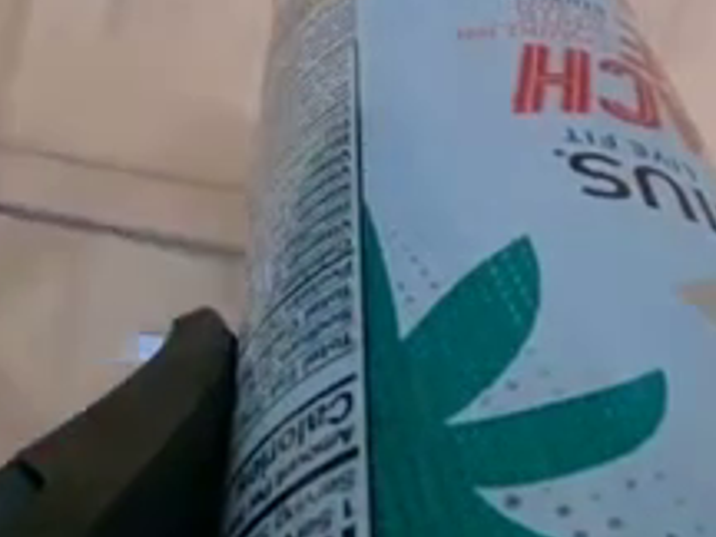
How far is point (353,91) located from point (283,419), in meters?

~0.041 m

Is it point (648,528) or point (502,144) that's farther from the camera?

Point (502,144)

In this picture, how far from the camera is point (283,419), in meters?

~0.088 m

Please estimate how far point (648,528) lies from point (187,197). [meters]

~0.292 m

